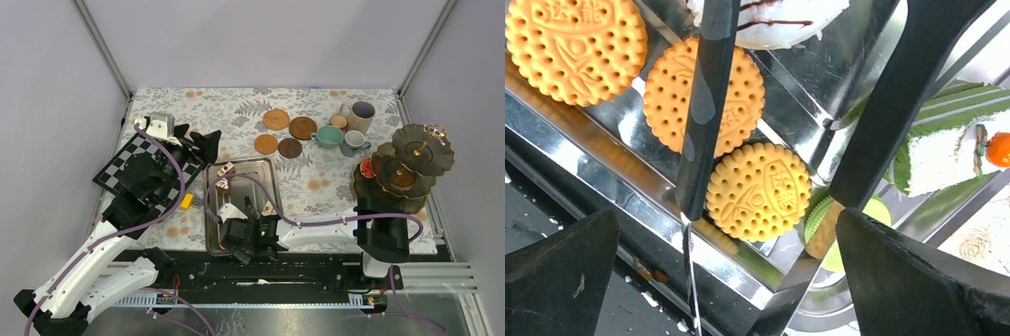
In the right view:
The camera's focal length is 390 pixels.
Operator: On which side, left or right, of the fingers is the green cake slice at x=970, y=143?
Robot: Right
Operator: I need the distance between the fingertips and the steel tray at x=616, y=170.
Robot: 0.050 metres
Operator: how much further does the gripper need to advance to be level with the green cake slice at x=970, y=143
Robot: 0.020 metres
